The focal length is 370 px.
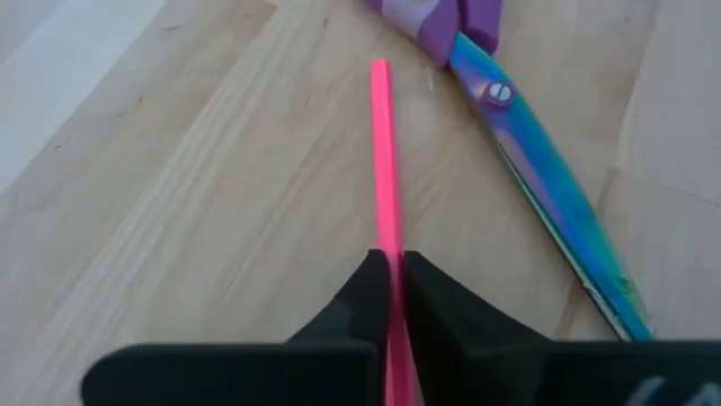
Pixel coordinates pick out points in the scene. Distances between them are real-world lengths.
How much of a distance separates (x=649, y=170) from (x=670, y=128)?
1.6 cm

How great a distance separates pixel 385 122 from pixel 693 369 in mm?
88

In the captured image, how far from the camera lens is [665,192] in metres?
0.10

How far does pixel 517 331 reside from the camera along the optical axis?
2.41 inches

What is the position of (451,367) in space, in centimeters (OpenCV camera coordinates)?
(1.5, 2.8, 6.3)

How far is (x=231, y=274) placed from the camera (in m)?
0.10

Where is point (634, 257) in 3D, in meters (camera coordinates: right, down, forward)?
(0.071, 0.014, 0.094)

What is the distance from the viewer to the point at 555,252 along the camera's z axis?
9.7 centimetres

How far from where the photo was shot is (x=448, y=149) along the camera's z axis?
0.352ft

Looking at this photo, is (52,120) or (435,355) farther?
(52,120)

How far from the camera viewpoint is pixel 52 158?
0.12 meters

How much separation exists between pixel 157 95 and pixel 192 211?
1.77 inches

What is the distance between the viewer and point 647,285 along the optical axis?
9.2cm

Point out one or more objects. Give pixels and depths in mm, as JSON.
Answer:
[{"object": "thin pink pencil", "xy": [383, 159], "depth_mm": 107}]

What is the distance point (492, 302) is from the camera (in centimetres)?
9.4

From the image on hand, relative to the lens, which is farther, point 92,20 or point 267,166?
point 92,20

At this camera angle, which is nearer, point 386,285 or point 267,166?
point 386,285

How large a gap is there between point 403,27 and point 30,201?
0.426 ft
